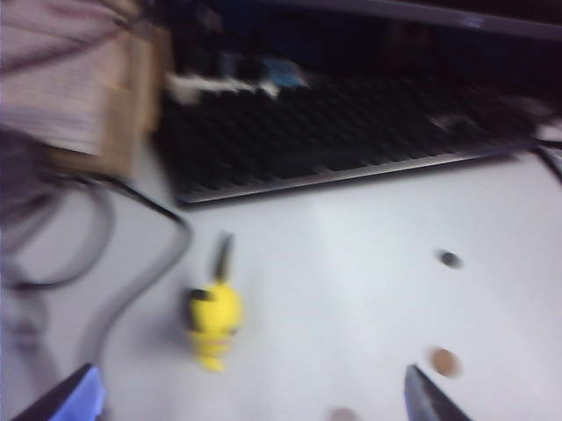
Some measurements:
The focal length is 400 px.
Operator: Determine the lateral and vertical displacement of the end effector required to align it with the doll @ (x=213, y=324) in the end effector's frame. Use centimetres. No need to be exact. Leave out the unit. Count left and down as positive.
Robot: [3, 8]
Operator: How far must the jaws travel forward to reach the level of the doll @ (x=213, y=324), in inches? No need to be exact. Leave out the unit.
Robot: 4
